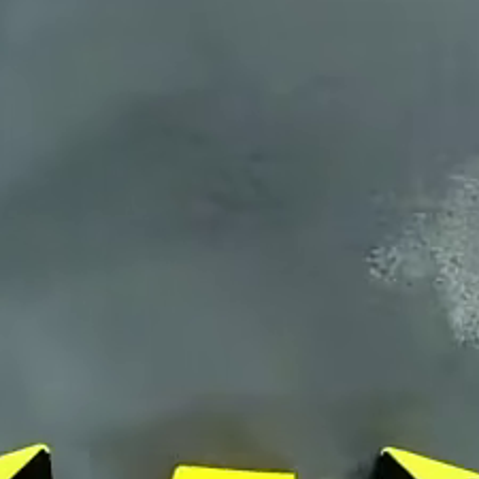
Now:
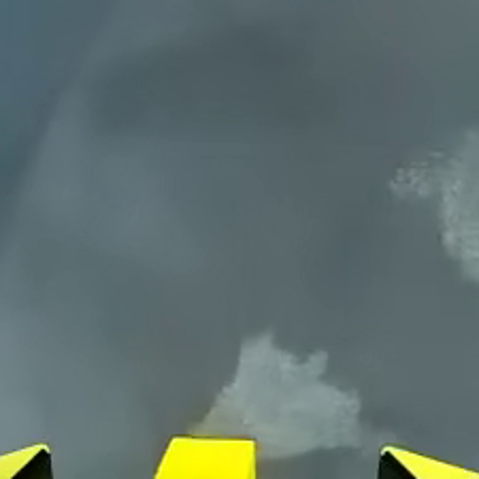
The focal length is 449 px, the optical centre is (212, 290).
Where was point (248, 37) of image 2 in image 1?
[139, 123]
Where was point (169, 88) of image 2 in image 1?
[60, 215]
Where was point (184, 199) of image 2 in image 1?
[115, 349]
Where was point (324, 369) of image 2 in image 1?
out of view
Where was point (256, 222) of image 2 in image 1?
[210, 360]
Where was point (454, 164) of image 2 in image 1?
[448, 223]
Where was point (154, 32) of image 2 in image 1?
[26, 146]
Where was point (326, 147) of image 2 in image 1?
[276, 247]
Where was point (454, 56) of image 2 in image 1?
[419, 74]
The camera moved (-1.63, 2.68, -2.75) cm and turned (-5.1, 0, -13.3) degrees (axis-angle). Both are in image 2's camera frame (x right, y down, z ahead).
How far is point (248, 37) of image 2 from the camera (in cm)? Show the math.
Same point in image 1: (139, 123)
Lens distortion: too large to triangulate
Estimated depth ≈ 11.5 cm
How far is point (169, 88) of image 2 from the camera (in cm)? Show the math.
Same point in image 1: (60, 215)
Lens distortion: too large to triangulate
Estimated depth ≈ 12.4 cm
